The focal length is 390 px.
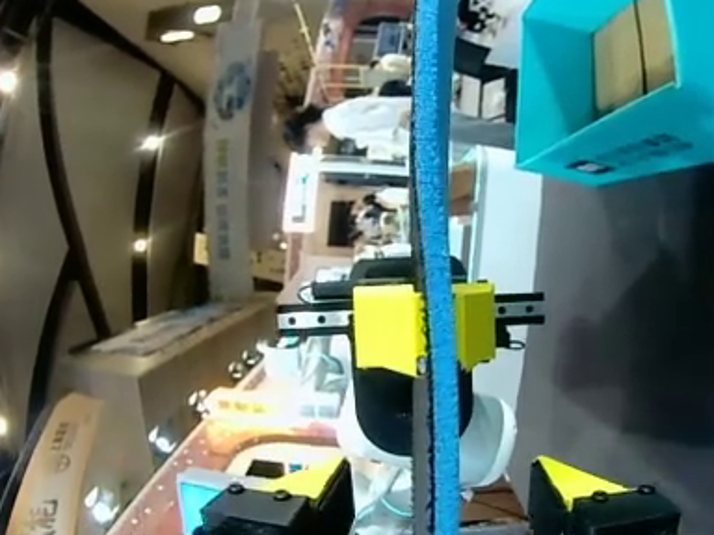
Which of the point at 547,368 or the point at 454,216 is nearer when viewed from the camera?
the point at 547,368

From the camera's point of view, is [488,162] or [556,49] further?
[488,162]

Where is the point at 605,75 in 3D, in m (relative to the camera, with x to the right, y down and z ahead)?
(0.371, -0.329, 0.481)

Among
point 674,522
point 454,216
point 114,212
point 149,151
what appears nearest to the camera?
point 674,522

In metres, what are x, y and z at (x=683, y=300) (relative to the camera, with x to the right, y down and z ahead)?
(0.345, 0.025, 0.311)

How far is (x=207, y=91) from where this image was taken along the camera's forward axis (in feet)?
20.696

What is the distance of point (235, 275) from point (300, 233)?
5.645 feet

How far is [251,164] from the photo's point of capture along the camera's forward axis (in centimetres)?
659.7

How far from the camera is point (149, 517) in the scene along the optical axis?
273.8 centimetres

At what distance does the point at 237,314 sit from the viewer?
698.3 centimetres

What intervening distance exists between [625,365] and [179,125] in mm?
7401

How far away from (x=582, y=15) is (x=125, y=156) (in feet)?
20.983

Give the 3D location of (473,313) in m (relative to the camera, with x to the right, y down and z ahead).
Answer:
(0.032, 0.012, 0.103)

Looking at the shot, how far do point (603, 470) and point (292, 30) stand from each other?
6.798m

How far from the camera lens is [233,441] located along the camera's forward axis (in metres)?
4.325

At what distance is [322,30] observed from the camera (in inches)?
216.08

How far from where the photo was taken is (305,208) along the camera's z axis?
6481 mm

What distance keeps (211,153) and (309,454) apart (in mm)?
5264

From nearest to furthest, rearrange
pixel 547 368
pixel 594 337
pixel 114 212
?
1. pixel 594 337
2. pixel 547 368
3. pixel 114 212

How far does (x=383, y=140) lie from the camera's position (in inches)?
68.64

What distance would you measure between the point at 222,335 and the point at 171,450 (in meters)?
2.531

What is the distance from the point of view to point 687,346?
0.295m

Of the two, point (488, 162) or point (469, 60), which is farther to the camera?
point (469, 60)
